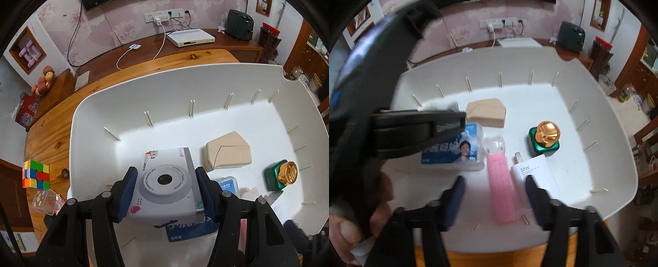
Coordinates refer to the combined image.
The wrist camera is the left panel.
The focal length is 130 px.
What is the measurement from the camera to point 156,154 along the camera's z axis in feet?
0.412

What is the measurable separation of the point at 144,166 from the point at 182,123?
3.50 inches

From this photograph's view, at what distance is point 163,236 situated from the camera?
0.125m

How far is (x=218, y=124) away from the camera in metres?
0.172

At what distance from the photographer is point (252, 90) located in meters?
0.148

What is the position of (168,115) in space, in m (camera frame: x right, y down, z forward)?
(0.004, -0.030, 0.168)

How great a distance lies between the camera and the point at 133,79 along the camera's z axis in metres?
0.105

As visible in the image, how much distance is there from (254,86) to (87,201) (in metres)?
0.232

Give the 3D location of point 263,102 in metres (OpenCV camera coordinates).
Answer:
(0.184, -0.065, 0.176)

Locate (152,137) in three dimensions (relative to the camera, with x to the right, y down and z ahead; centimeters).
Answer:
(-1.7, -0.1, 17.5)

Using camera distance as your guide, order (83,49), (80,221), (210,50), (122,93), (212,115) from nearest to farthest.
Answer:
(80,221), (122,93), (212,115), (210,50), (83,49)

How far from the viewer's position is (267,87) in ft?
0.482

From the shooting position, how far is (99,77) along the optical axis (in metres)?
0.683

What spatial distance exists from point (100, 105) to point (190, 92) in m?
0.101

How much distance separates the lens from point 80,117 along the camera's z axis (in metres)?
0.103

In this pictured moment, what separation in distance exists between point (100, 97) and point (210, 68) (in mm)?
113

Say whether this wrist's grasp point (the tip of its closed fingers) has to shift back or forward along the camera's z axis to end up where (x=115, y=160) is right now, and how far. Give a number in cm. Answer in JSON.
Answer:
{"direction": "forward", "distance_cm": 3.0}

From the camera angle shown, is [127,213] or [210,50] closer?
[127,213]

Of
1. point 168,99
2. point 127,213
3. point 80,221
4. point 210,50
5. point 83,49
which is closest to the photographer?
point 80,221

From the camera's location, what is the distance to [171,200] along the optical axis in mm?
84

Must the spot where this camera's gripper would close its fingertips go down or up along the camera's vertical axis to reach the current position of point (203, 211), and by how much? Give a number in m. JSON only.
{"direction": "down", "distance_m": 0.018}

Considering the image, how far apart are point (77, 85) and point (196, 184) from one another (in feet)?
3.279

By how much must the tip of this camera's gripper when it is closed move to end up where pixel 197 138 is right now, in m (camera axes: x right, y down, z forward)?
(0.045, -0.034, 0.038)

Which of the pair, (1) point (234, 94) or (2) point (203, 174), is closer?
(2) point (203, 174)

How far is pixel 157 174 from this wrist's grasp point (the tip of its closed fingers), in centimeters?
3.1

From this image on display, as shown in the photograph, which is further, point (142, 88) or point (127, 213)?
point (142, 88)
